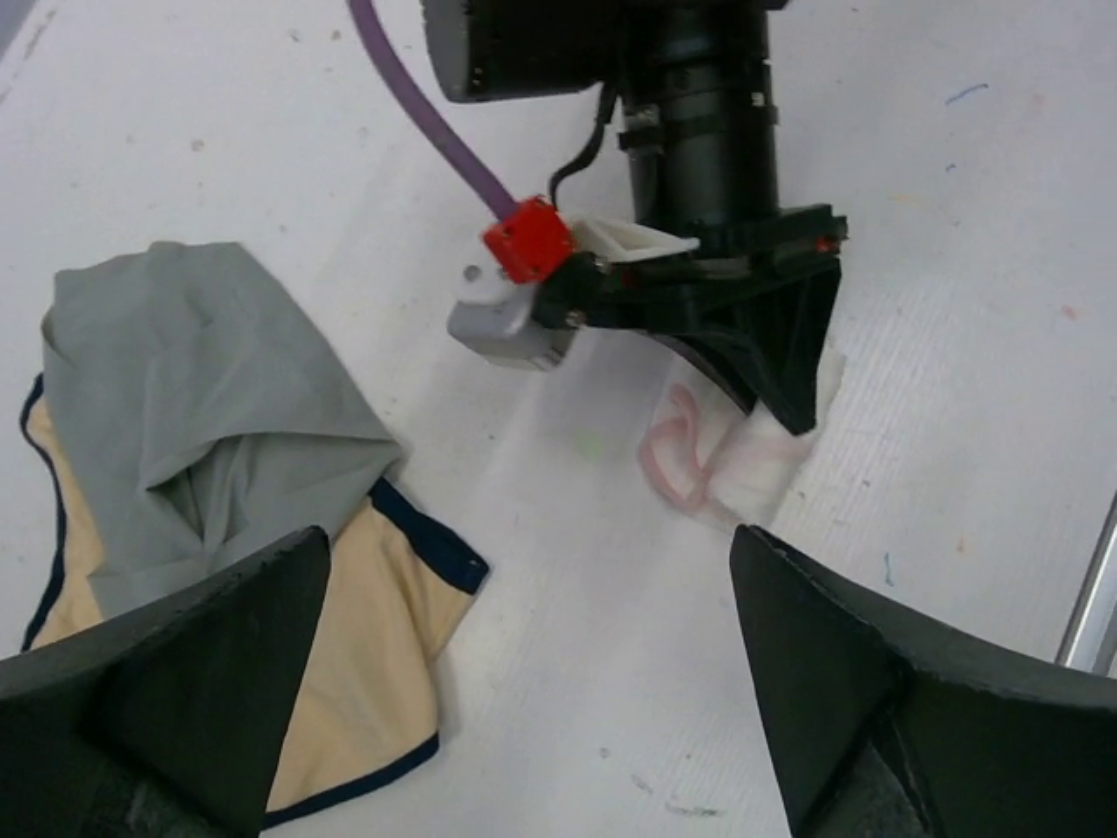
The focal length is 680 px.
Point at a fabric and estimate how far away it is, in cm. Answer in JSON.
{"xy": [723, 467], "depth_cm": 33.0}
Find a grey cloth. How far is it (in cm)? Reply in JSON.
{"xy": [219, 432], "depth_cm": 34.4}
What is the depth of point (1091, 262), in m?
0.343
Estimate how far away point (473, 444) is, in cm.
35.8
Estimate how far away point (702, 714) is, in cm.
32.4
